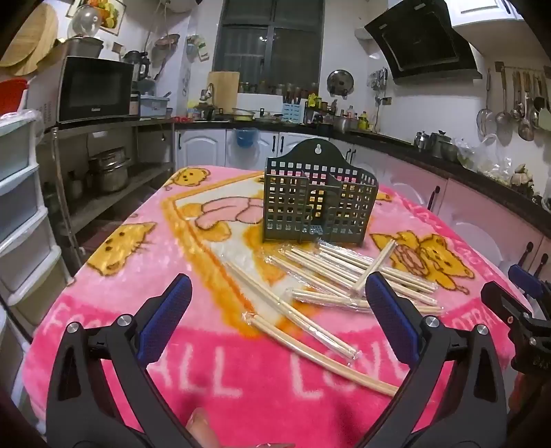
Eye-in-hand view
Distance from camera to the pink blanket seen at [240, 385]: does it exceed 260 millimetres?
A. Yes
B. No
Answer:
B
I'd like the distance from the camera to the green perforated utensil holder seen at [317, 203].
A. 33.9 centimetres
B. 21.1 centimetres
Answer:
A
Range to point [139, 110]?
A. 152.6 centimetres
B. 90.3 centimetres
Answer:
B
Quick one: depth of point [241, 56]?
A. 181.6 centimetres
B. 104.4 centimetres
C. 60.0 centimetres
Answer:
A
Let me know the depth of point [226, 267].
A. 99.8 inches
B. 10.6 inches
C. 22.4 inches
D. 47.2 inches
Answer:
B
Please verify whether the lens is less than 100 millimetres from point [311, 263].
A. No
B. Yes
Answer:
A
